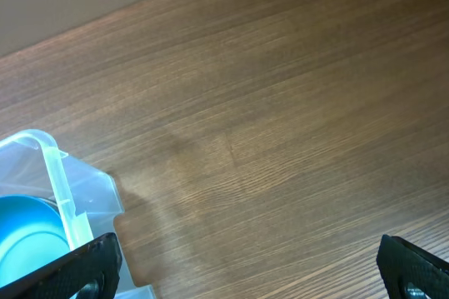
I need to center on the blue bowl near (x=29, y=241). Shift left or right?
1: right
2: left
2: left

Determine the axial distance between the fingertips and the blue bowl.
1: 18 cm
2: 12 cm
1: 18 cm

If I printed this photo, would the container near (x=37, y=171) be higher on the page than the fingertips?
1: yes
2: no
1: yes

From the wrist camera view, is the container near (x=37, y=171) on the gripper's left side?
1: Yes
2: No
1: Yes

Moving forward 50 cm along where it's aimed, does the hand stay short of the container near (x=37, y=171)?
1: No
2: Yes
1: No

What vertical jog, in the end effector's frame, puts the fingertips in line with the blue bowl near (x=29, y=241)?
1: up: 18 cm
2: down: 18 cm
2: down: 18 cm

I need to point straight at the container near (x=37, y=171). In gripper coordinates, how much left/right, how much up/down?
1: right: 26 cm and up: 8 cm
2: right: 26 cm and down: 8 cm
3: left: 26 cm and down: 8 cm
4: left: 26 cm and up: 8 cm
3: left: 26 cm and down: 8 cm

